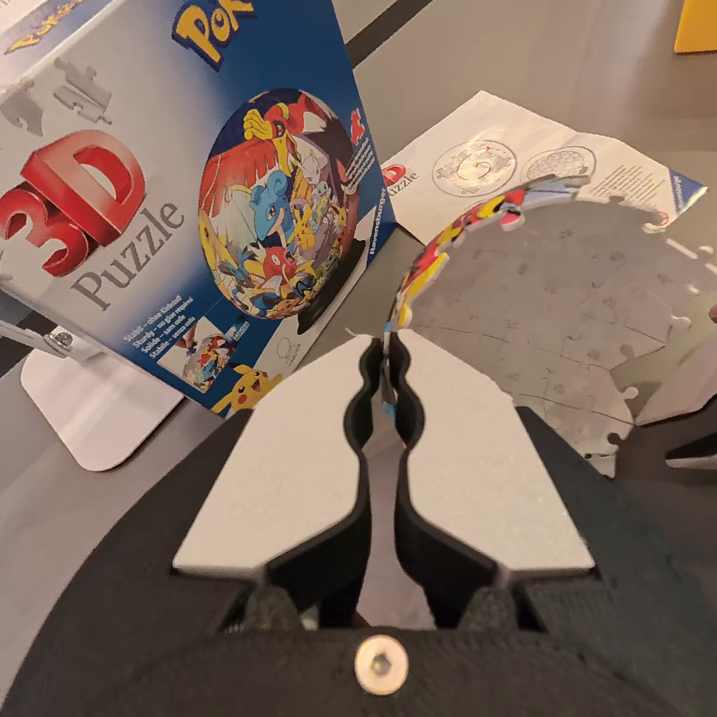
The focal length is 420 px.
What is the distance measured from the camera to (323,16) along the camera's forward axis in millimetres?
209

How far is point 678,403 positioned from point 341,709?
0.557 ft

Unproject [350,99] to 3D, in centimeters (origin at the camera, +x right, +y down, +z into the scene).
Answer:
(-0.3, -14.3, 24.1)

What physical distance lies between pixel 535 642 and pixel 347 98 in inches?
10.27

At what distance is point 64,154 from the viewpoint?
15.0cm

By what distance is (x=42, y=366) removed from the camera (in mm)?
368

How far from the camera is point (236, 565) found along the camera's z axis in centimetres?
6.4

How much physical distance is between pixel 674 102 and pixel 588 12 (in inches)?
5.96

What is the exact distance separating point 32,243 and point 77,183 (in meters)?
0.025

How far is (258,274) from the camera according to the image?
235mm

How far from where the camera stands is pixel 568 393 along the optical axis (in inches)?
7.84

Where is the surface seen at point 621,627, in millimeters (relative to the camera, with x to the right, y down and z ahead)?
(35, 36, 53)

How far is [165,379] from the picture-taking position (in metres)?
0.213

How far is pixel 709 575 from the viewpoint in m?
0.169

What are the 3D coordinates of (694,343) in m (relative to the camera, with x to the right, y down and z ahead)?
(0.182, -0.008, 0.217)

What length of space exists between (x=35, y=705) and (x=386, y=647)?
41 mm

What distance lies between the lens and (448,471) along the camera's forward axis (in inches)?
3.04
